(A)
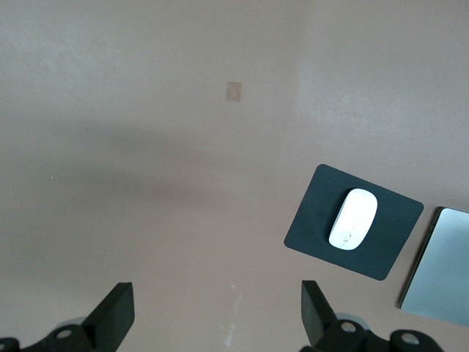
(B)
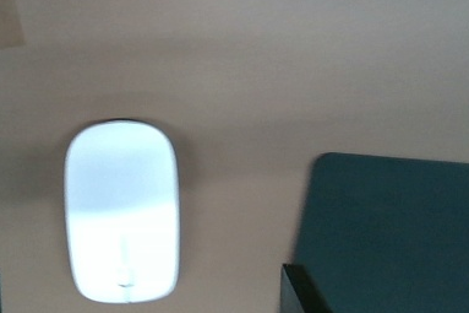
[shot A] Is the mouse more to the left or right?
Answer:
right
